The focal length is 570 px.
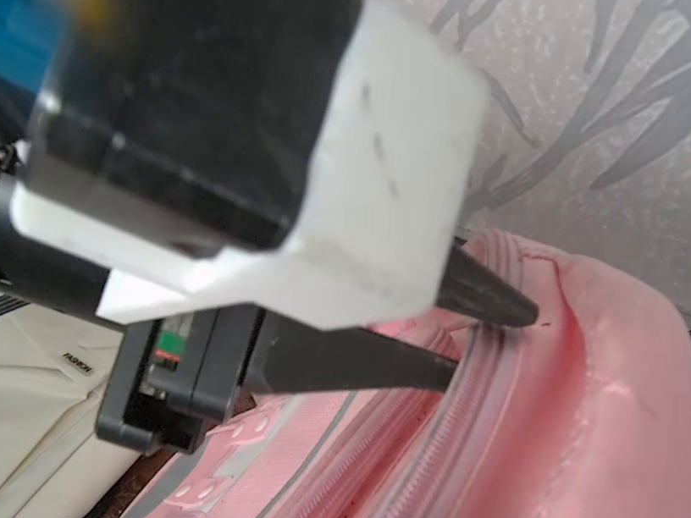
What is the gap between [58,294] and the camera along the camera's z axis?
0.143 meters

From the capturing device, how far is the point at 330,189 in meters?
0.064

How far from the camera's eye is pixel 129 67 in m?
0.062

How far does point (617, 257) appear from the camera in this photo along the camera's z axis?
24.93 inches

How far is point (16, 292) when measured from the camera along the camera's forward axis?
14.6cm

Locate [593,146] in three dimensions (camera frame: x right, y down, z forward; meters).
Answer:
(0.238, -0.099, 0.576)

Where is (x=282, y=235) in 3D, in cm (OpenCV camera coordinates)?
(-0.7, -0.2, 6.4)

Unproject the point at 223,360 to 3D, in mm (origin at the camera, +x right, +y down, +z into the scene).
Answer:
(-28, 22, 130)

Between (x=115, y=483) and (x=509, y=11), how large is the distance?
0.541m

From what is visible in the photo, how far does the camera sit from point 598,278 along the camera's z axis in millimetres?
173

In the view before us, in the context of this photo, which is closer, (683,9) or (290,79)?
(290,79)

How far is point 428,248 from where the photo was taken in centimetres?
6.8

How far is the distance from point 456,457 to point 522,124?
533mm

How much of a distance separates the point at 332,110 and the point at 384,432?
4.54 inches

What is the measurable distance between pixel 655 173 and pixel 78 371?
564 mm

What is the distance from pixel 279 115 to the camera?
64mm

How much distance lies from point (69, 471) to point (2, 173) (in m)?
0.406

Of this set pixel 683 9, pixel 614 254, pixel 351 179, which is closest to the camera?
pixel 351 179

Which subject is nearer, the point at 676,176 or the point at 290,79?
the point at 290,79

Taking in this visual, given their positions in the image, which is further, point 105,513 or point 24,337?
point 24,337

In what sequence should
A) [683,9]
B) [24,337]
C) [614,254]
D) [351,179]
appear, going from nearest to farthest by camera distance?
[351,179] < [683,9] < [24,337] < [614,254]

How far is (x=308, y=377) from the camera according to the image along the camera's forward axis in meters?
0.136

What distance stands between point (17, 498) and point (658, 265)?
646mm
